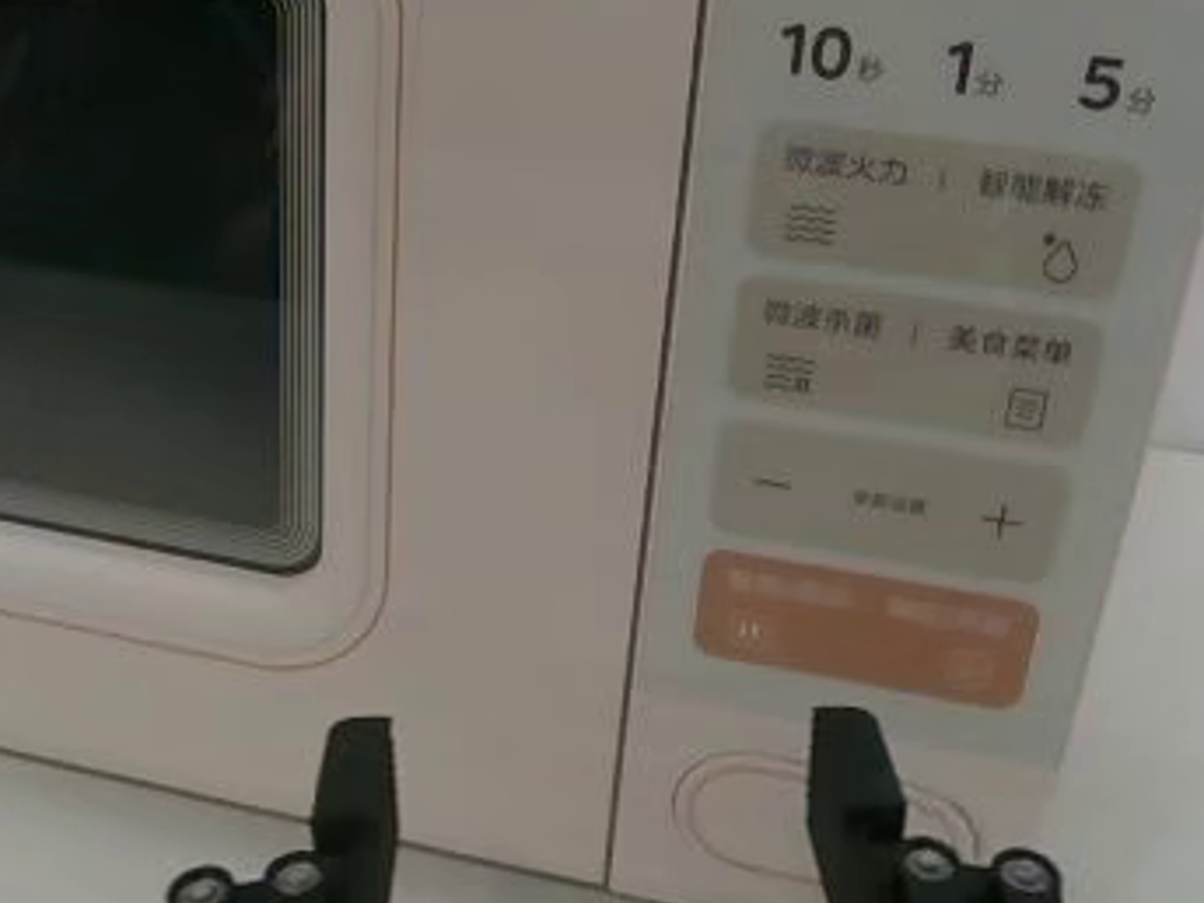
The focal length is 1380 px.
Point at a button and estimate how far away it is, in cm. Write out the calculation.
Pixel: (908, 505)
Edge pixels: (715, 473), (1057, 528)
Size in the image = √((1057 - 715)² + (528 - 473)²) = 346 px
Physical size ≈ 5.8 cm
Depth = focal length · physical size / size in the image = 1380 · 5.8 / 346 = 23.1 cm
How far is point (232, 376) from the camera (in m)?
0.27
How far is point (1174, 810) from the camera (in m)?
0.34
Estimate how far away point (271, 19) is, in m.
0.23
